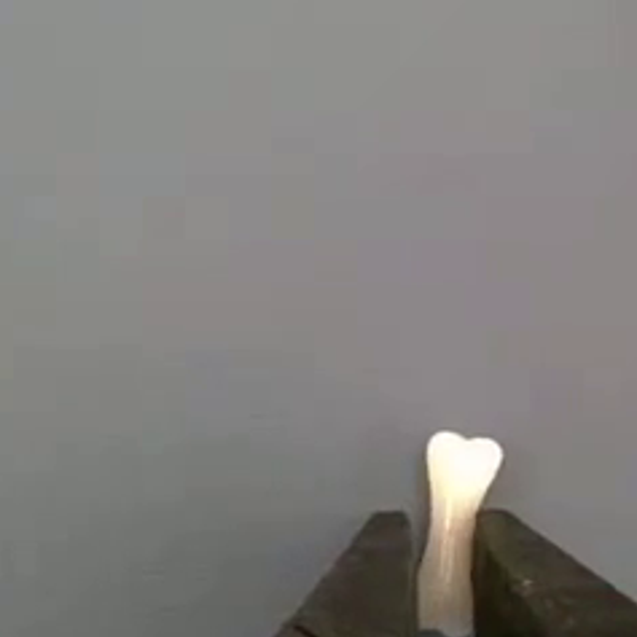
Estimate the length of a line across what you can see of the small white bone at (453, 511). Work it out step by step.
True size ≈ 2.4 cm
Endpoints: (432, 629), (467, 439)
Size in the image = √((467 - 432)² + (629 - 439)²) = 193 px
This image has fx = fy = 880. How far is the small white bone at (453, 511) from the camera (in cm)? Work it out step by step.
Distance = focal length · true size / size in the image = 880 · 2.4 / 193 = 10.9 cm
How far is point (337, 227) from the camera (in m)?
0.118
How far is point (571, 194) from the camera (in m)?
0.122
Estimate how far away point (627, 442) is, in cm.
11.7
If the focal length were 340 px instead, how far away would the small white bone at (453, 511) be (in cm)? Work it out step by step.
Distance = focal length · true size / size in the image = 340 · 2.4 / 193 = 4.2 cm
